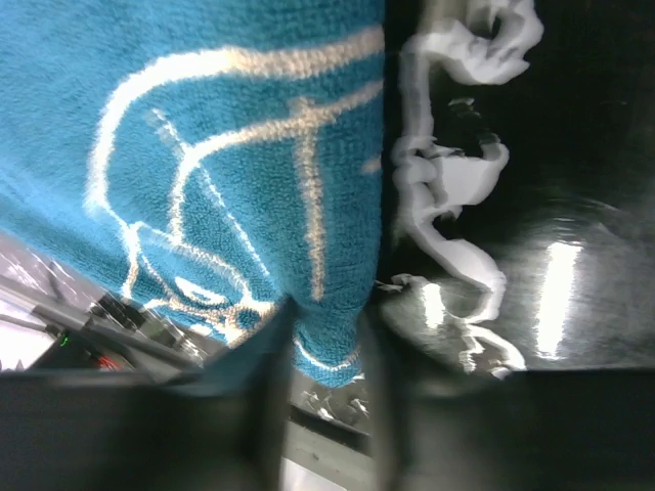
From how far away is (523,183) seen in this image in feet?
0.288

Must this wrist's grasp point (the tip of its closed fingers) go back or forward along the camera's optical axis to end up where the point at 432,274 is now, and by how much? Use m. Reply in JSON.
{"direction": "back", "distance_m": 0.027}

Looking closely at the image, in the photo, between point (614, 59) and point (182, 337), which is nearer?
point (614, 59)

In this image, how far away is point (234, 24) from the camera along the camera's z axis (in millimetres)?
64

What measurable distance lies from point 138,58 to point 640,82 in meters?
0.092

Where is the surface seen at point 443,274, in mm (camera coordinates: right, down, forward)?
(33, 7, 120)

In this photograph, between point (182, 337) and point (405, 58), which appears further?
point (182, 337)

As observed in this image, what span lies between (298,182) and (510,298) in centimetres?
7.0

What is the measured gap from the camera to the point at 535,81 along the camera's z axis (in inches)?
2.87

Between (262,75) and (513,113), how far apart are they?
4.9 cm

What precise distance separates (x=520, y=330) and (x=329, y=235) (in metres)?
0.068

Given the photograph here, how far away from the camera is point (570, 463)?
0.039 meters

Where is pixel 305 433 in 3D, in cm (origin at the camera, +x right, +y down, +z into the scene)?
(-2.1, 14.5, 31.5)

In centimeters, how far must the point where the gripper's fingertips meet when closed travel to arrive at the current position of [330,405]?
12.7

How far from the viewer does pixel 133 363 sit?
17.24 inches

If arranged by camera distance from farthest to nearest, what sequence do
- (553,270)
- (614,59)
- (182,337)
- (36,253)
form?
(36,253) > (182,337) > (553,270) > (614,59)

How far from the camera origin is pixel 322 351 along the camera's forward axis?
0.141 meters

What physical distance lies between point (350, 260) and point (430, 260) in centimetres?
2.6

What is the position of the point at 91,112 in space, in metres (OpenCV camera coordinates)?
(-0.063, -0.036, 0.104)

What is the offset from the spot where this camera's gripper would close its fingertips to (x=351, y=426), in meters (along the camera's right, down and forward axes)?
(0.015, 0.094, 0.107)

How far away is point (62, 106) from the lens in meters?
0.109

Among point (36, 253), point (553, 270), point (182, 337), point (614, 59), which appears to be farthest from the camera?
point (36, 253)

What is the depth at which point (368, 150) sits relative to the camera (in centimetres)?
8.5

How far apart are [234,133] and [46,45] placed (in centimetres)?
5.5

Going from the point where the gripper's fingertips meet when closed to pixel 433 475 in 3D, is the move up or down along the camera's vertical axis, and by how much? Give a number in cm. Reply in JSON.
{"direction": "down", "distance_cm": 2.5}

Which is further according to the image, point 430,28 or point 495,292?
point 495,292

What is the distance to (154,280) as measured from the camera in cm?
16.3
